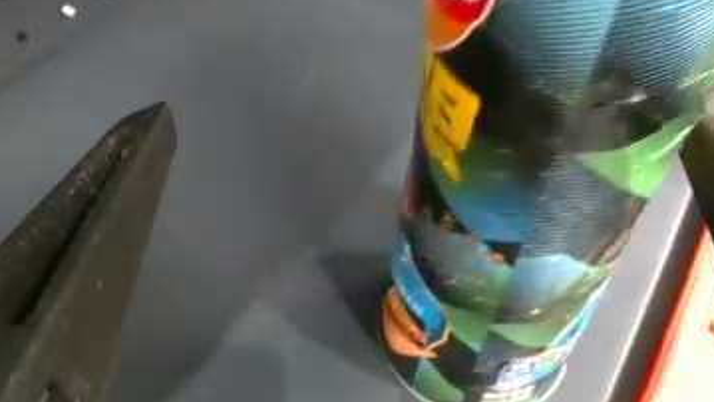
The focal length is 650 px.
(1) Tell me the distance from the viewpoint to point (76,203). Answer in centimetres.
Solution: 9.5
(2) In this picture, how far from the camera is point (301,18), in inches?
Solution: 13.0
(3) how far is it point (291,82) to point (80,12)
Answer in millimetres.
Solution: 108
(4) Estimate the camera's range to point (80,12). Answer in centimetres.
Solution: 31.0
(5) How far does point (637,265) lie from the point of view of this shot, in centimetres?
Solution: 25.4
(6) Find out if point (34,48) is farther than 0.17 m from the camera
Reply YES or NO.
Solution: YES
